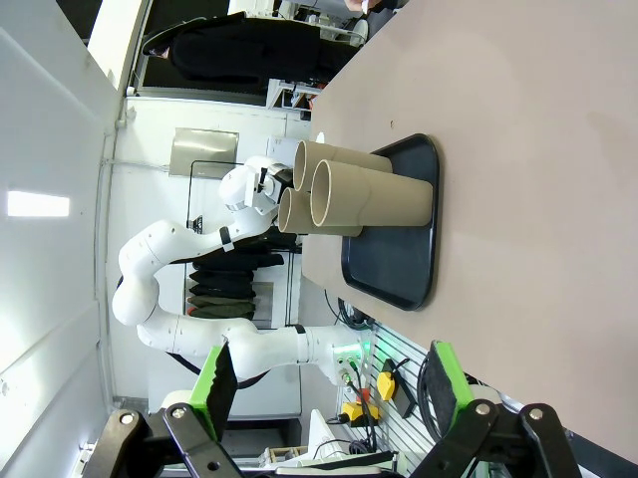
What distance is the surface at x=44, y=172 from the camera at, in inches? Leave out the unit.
90.2
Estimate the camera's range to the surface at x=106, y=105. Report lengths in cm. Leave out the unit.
333.3
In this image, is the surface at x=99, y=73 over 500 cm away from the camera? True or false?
False.
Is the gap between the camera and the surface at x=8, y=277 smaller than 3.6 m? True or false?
True.
